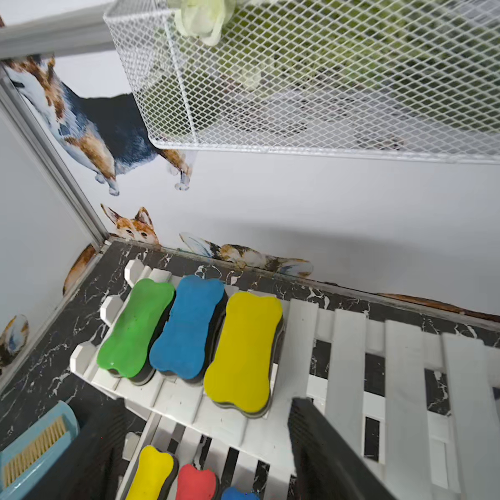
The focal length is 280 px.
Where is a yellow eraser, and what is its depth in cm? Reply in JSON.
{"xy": [238, 372], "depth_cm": 16.8}
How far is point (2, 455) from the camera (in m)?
0.459
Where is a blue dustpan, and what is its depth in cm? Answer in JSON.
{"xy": [24, 483], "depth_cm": 41.6}
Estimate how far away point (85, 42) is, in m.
0.352
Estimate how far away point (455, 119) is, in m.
0.194
